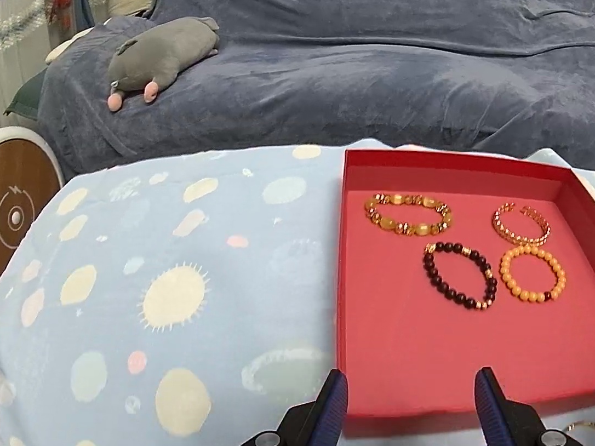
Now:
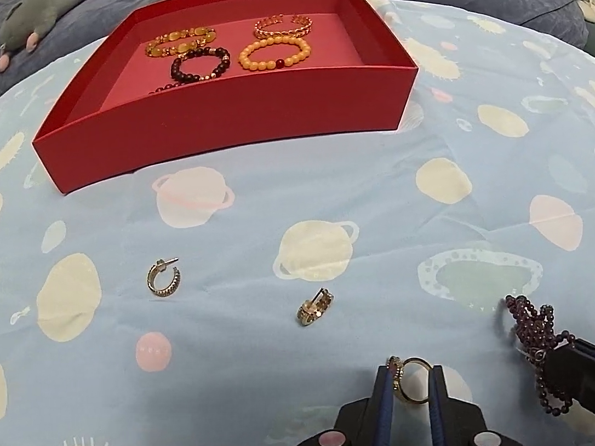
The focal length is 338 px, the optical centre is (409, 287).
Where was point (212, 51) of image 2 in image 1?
[466, 251]
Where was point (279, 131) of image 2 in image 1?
[582, 407]
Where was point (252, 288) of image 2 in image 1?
out of view
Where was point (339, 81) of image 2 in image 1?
out of view
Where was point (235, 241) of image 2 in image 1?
out of view
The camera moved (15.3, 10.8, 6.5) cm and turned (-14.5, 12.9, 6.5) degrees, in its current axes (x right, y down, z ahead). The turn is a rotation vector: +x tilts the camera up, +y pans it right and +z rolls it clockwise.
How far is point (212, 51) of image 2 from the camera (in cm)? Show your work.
Match in image 1: (466, 251)
Lens distortion: too large to triangulate
Estimated depth ≈ 20.7 cm
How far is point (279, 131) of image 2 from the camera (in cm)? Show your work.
Match in image 1: (582, 407)
Lens distortion: too large to triangulate
Estimated depth ≈ 17.4 cm
